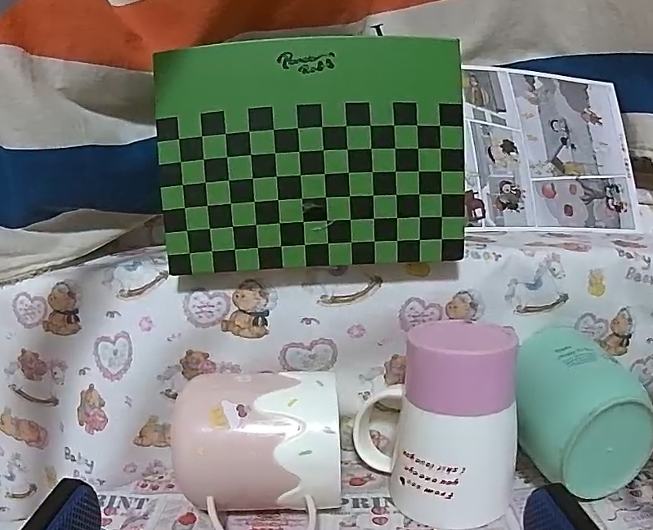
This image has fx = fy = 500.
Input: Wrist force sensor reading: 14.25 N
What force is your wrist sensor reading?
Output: 14.25 N
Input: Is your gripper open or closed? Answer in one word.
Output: Open
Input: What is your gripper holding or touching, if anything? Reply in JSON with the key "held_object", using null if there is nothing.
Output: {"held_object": null}
Input: Work out how far the upside-down pink-and-white cup at [458, 431] is from the camera's viewpoint. Report lengths in inches. Return JSON.
Output: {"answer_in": 9.9}
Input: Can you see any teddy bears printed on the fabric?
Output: Yes, several bears.
